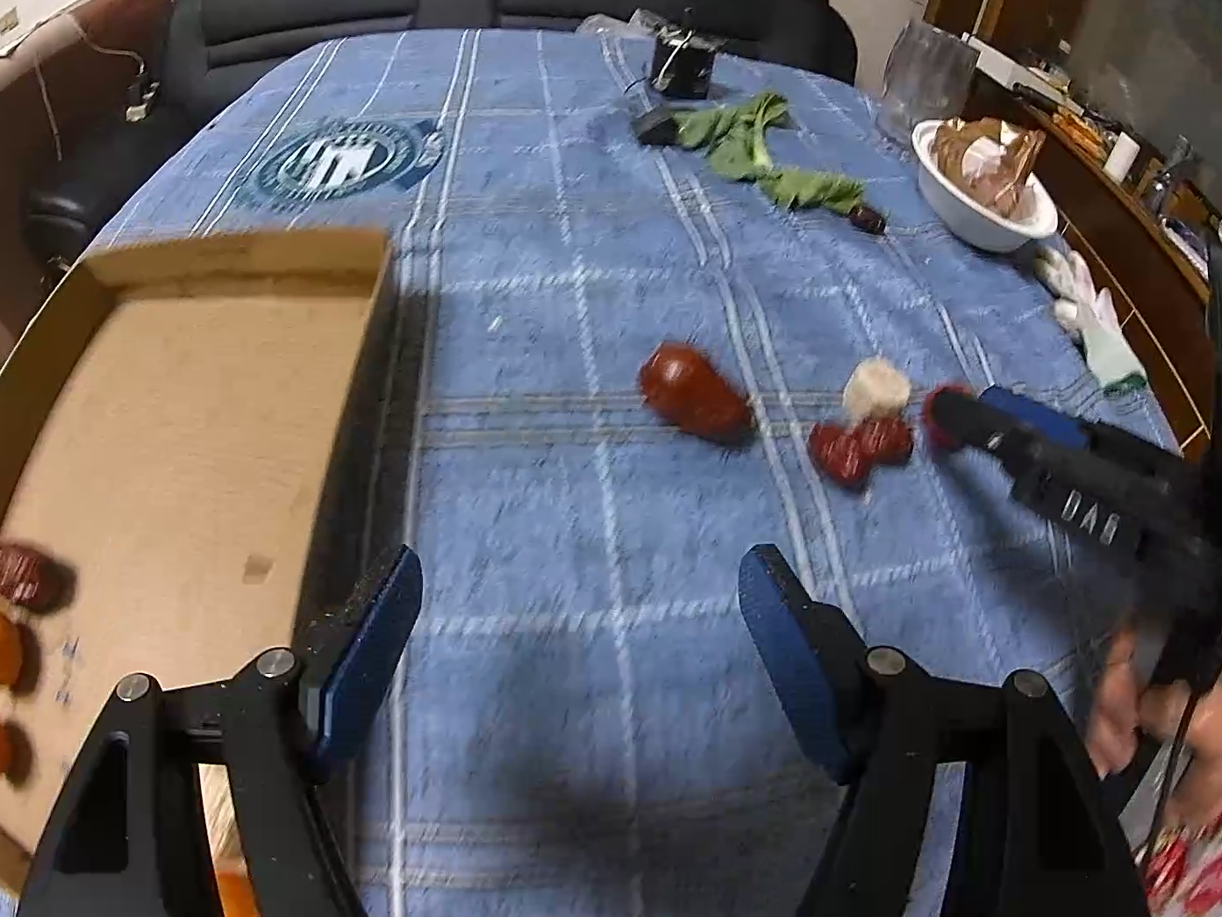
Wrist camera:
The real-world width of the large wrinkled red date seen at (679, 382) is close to 0.026 meters.
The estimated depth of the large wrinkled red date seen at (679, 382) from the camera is 0.197 meters.
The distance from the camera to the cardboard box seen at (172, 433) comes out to 0.182 meters.
